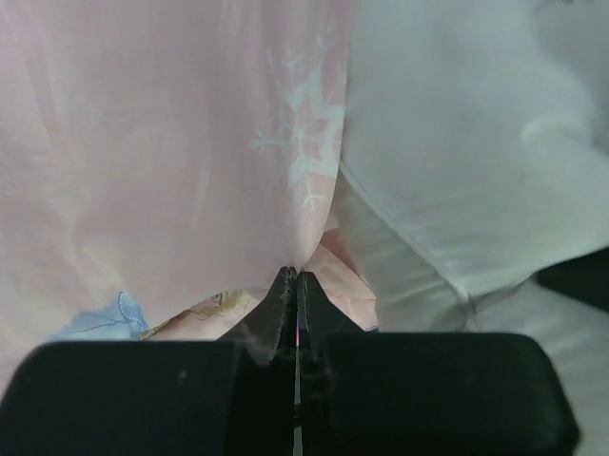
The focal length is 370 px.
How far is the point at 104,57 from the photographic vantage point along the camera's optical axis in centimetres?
20.2

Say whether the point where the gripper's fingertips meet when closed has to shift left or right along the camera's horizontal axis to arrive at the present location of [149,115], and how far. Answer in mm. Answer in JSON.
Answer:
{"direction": "left", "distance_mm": 86}

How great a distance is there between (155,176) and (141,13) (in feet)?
0.288

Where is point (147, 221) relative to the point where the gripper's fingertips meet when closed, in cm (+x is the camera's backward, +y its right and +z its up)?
(-8.5, -9.6, 2.3)

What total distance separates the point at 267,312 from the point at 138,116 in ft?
0.558

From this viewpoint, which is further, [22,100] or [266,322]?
[22,100]

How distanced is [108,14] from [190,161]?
3.40 inches

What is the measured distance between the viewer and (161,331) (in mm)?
267

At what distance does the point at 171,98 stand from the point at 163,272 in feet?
0.356

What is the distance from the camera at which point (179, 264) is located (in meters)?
0.240

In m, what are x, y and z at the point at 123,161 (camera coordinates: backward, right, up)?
(-0.220, -0.108, 0.041)

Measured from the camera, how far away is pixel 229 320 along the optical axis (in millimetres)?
270

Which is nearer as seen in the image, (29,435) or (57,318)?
(29,435)

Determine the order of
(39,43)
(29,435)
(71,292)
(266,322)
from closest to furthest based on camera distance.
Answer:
(29,435) → (266,322) → (39,43) → (71,292)

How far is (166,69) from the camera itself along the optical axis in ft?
0.684

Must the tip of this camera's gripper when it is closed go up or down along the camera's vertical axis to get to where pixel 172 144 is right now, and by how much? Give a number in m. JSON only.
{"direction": "up", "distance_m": 0.068}

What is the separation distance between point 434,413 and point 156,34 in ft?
0.750

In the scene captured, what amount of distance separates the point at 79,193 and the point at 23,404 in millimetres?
230

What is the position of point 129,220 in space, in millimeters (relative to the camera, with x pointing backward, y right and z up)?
(-233, -110, 6)

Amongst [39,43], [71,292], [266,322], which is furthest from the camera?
[71,292]

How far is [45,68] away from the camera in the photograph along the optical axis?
20.3 cm

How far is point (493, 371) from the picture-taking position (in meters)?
0.032

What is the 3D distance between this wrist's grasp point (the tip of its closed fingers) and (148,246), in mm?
132

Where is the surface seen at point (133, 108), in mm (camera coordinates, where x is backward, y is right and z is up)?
(-212, -98, 69)

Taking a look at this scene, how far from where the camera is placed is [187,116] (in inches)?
8.43

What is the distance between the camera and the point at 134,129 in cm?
21.5

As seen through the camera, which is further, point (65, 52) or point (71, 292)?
point (71, 292)
